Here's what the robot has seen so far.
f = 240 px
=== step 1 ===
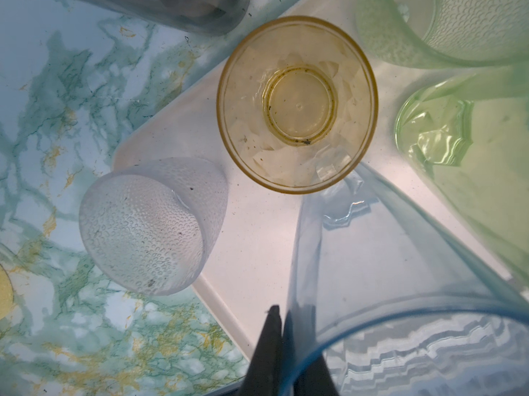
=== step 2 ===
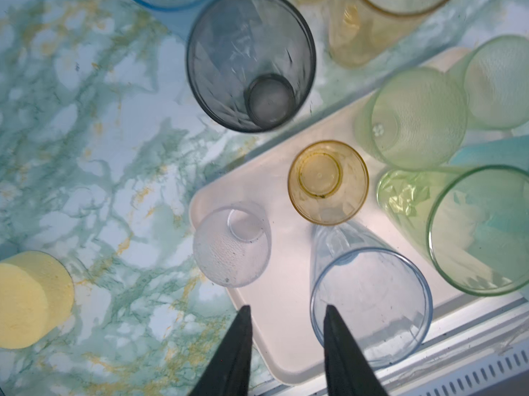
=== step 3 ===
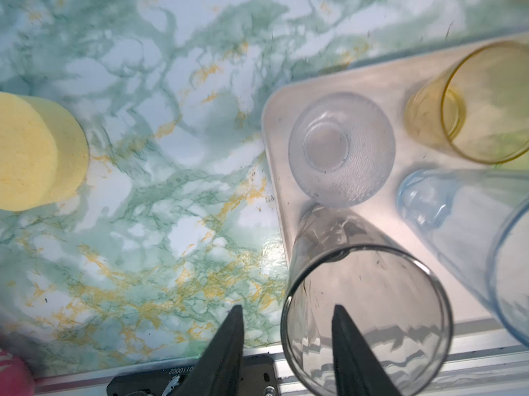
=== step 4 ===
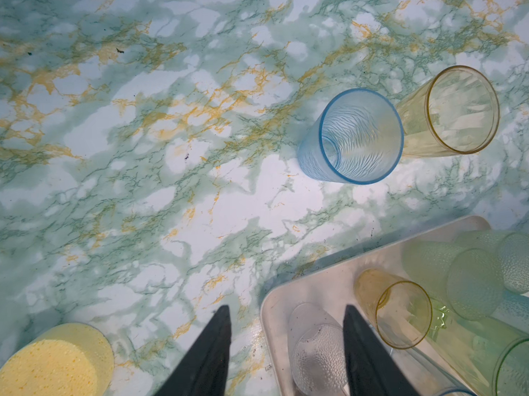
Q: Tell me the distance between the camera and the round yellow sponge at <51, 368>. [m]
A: About 0.300 m
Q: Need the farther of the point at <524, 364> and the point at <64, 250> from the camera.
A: The point at <64, 250>
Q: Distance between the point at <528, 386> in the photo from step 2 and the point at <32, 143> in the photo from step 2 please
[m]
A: About 0.702 m
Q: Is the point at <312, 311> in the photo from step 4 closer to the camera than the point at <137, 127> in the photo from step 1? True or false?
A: False
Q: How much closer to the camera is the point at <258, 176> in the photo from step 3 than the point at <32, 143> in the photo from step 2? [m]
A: 0.075 m
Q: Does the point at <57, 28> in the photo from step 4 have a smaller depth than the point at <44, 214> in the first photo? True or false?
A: False
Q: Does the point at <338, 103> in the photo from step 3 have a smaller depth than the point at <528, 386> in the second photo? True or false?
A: True
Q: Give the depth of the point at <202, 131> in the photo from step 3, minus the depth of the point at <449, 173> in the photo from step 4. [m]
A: -0.111 m
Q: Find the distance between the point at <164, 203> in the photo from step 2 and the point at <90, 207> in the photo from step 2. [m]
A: About 0.099 m
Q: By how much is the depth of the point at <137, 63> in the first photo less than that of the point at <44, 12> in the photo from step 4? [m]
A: 0.129 m
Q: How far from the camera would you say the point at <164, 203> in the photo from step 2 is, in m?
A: About 0.323 m
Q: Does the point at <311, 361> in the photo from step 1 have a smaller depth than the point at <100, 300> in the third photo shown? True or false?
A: True
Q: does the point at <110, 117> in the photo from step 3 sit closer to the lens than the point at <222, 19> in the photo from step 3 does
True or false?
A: False
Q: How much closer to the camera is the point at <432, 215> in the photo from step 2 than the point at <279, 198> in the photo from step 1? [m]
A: 0.054 m
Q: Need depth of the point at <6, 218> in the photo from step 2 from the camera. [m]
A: About 0.352 m
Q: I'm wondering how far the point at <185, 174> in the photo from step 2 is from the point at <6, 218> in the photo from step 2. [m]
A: About 0.245 m
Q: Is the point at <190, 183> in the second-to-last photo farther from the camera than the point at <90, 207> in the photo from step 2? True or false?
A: False
